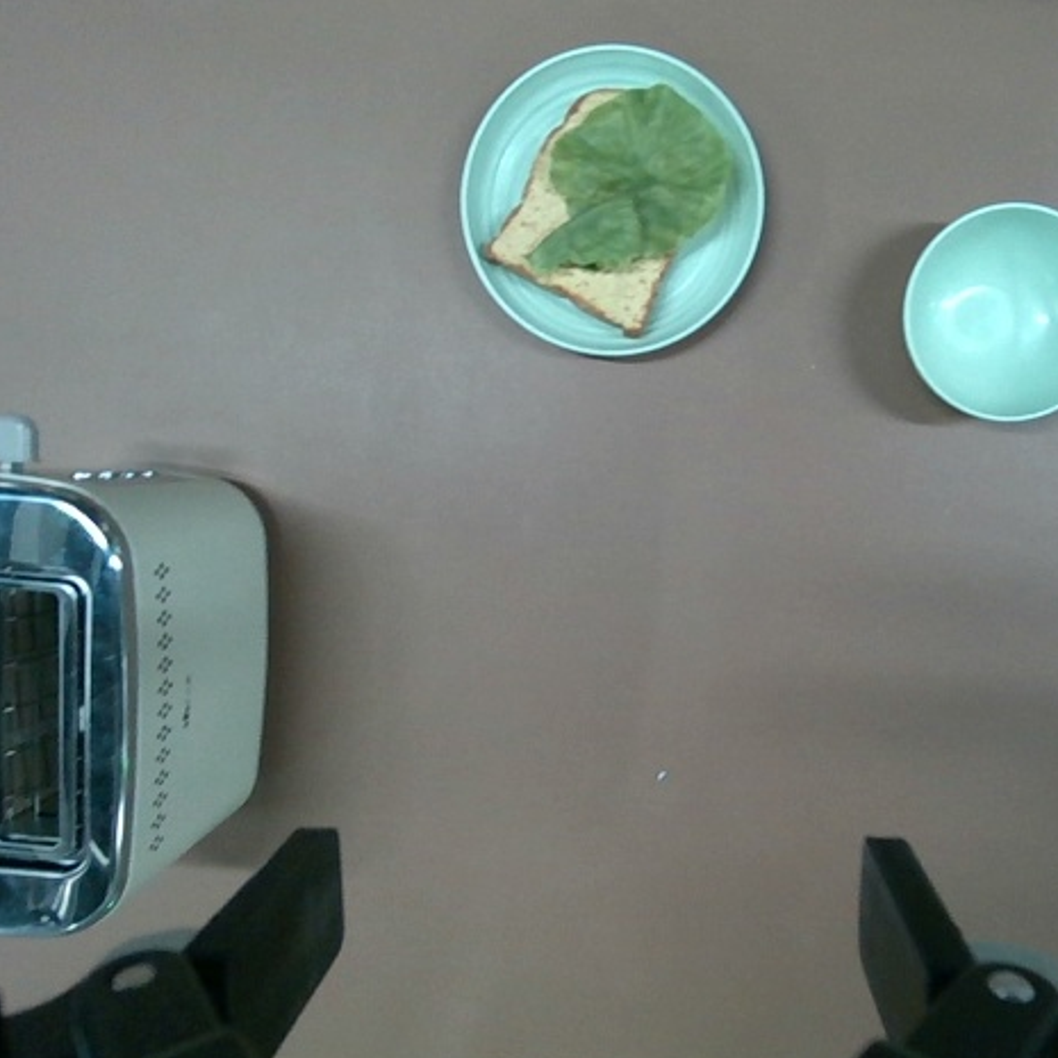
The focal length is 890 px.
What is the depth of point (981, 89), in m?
0.589
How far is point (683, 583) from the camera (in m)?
0.623
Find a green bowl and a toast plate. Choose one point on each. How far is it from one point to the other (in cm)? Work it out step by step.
Green bowl: at (1011, 301), depth ≈ 58.8 cm
Toast plate: at (713, 262), depth ≈ 59.2 cm
Offset in the image plane ≈ 20.1 cm
Depth offset = 59.2 - 58.8 = 0.4 cm
Distance = √(offset in the image plane² + depth offset²) = √(20.1² + 0.4²) = 20.1 cm
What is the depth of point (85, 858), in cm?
48.3
